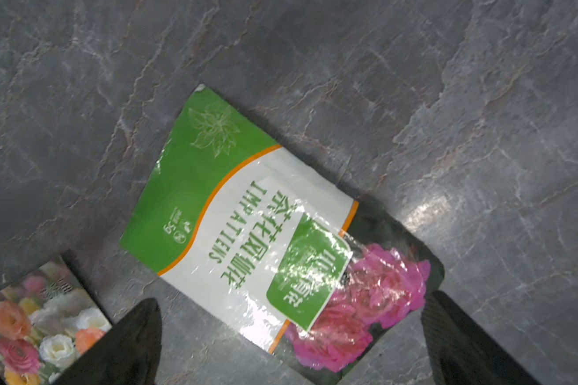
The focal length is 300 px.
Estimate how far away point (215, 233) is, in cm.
15.8
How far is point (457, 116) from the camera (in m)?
0.129
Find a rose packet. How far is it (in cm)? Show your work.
Position in the image: (297, 263)
Opposite edges: (156, 163), (389, 328)
Size in pixels = √((389 − 156)² + (328 − 163)²) = 286 px
Actual size ≈ 14.6 cm
Distance from the camera = focal length × actual size ÷ size in pixels = 300 × 14.6 ÷ 286 = 15.3 cm
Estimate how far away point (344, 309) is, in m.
0.154
